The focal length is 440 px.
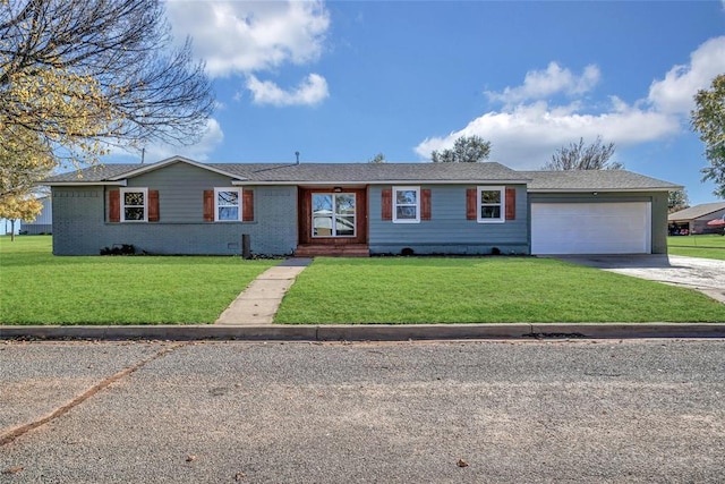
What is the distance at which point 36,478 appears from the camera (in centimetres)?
264

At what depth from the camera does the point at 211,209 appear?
16938mm

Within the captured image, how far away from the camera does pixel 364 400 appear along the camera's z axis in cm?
390

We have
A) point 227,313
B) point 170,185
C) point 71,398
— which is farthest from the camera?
point 170,185

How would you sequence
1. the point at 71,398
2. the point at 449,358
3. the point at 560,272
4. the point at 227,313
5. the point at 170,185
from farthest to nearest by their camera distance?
the point at 170,185 → the point at 560,272 → the point at 227,313 → the point at 449,358 → the point at 71,398

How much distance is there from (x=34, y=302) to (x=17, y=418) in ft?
16.1

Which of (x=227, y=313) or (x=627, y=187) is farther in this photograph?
(x=627, y=187)

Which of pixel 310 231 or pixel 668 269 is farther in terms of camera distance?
pixel 310 231

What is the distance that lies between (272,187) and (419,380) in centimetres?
1353

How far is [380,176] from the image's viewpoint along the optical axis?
17.5m

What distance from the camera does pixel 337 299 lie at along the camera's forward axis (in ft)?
25.5

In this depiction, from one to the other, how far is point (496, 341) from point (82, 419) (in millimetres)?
4784

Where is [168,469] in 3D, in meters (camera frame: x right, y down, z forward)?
(-1.22, 1.42, 2.75)

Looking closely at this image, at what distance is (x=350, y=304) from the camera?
7.48m

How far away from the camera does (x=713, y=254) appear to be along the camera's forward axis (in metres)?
19.7

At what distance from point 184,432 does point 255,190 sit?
14334mm

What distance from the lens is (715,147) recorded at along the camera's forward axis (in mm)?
28484

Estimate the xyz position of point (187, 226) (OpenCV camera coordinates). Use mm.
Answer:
(-6756, -612, 16938)

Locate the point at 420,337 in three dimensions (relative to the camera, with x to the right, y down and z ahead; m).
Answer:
(0.84, 1.37, 6.30)

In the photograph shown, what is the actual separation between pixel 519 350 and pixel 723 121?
31.1 meters

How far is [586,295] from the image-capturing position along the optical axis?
26.9 ft

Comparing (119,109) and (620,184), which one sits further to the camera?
(620,184)

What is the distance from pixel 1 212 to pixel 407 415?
38691mm
